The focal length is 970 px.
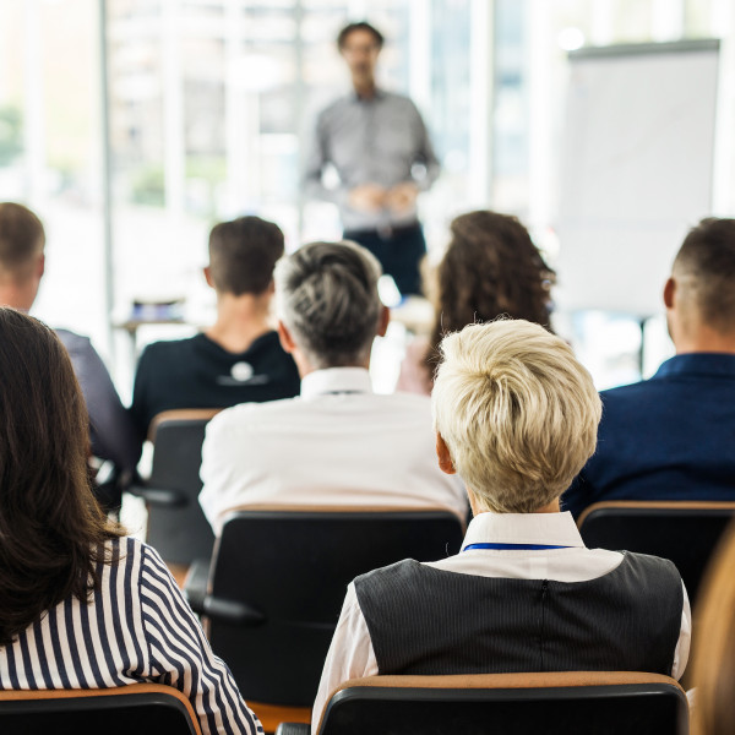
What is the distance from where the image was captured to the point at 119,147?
620 centimetres

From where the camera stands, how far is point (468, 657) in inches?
48.6

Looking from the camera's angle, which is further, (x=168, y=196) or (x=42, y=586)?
(x=168, y=196)

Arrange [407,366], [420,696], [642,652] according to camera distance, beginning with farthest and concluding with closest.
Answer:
1. [407,366]
2. [642,652]
3. [420,696]

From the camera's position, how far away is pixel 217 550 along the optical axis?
1.81 metres

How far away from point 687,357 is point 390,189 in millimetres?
3579

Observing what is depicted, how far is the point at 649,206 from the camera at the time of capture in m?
4.81

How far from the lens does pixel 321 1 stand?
6.29 metres

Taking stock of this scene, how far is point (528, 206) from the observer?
6770 millimetres

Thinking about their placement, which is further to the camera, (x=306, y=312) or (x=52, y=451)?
(x=306, y=312)

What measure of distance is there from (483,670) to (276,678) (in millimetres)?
828

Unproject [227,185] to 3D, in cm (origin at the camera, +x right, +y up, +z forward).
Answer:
(-94, 122, 645)

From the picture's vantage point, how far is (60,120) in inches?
241

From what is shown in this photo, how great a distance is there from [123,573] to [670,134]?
4.18m

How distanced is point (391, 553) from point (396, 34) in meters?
5.27

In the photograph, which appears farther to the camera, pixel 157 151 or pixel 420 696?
pixel 157 151

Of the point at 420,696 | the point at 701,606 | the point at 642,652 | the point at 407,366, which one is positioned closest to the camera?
the point at 420,696

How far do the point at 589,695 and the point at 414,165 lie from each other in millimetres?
4847

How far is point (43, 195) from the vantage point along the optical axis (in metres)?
6.23

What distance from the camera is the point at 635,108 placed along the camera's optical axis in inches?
189

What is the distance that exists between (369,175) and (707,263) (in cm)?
355

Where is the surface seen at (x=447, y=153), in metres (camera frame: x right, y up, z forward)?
(0.55, 1.46, 6.58)

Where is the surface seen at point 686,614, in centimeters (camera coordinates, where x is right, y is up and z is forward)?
(43, -33, 131)
